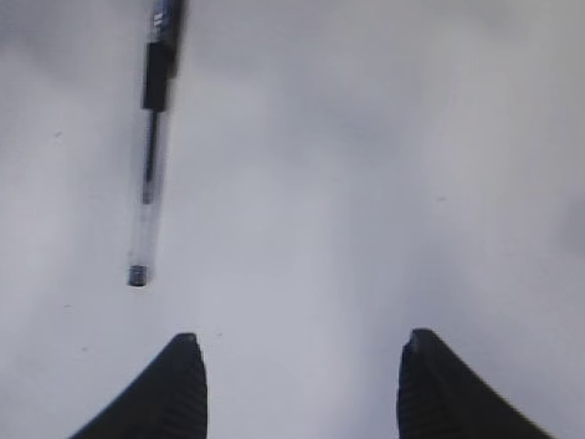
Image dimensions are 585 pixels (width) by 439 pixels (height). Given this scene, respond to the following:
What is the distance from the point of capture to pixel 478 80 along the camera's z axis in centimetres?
26.3

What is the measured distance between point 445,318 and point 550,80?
11.3 centimetres

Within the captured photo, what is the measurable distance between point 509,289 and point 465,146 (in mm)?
67

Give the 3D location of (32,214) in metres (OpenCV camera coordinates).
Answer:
(-0.124, -0.002, 0.296)

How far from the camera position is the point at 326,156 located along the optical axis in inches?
10.82

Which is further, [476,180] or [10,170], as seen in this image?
[10,170]

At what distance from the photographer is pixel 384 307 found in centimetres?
28.0

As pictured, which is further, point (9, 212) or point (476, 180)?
point (9, 212)

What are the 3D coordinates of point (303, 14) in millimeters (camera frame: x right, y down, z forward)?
(5, -90, 269)

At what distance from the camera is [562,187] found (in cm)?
26.4

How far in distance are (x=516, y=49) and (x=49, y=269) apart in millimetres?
237

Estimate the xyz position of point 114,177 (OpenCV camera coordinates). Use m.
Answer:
(-0.083, -0.020, 0.288)

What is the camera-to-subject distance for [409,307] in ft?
0.91

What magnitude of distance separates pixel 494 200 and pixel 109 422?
0.22 m

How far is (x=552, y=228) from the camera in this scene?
0.27 meters

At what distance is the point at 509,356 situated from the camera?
0.28m

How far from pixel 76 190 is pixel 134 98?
0.171 ft

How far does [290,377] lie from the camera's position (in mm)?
290

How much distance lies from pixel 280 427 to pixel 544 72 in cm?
20.1

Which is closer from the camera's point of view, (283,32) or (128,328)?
(283,32)

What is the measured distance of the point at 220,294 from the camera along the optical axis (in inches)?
11.39
